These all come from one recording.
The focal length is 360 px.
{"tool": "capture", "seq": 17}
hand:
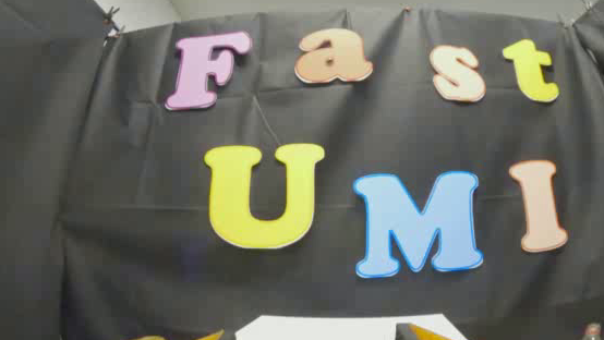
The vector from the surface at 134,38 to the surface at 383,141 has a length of 112.9 cm.
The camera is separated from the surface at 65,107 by 98.5 cm.
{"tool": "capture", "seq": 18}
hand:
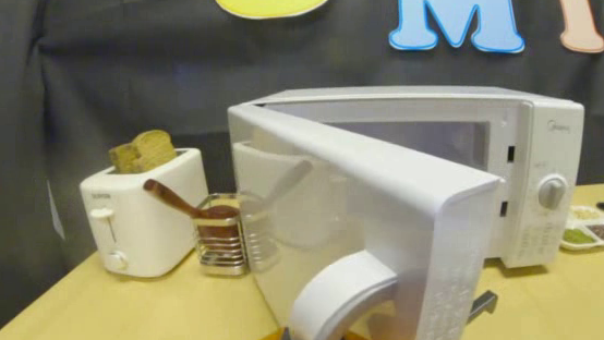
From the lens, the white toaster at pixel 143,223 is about 45.6 cm away.
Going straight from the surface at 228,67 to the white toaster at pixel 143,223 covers 46.9 cm.
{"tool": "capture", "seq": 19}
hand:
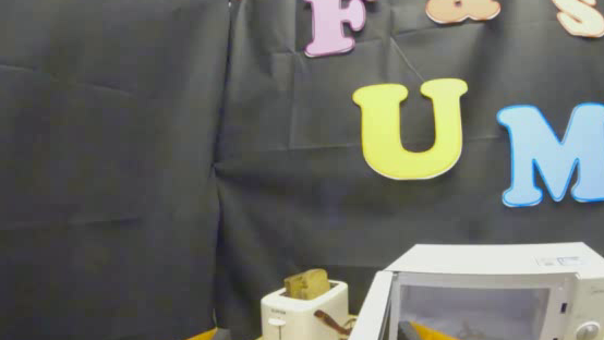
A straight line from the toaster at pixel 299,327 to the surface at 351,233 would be 42.6 cm long.
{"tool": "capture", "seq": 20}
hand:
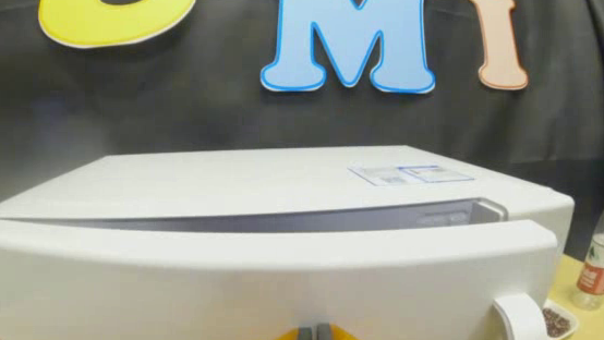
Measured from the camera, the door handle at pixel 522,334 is 11.8 cm away.
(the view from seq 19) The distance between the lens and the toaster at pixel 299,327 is 64.3 cm.
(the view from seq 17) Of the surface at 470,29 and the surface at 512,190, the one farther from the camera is the surface at 470,29.
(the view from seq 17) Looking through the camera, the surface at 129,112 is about 111.5 cm away.
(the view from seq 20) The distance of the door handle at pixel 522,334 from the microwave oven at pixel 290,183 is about 18.4 cm.
